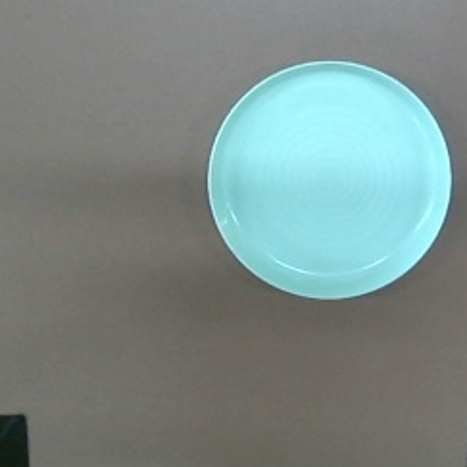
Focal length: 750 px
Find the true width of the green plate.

185 millimetres

